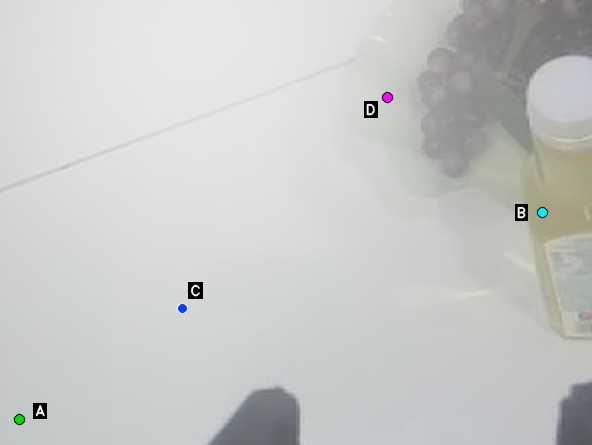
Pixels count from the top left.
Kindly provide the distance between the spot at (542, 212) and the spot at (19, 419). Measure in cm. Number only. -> 37.9
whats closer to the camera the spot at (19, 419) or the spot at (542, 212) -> spot at (542, 212)
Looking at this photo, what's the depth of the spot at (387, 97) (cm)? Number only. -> 67.2
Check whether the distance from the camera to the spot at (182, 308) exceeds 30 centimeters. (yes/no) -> yes
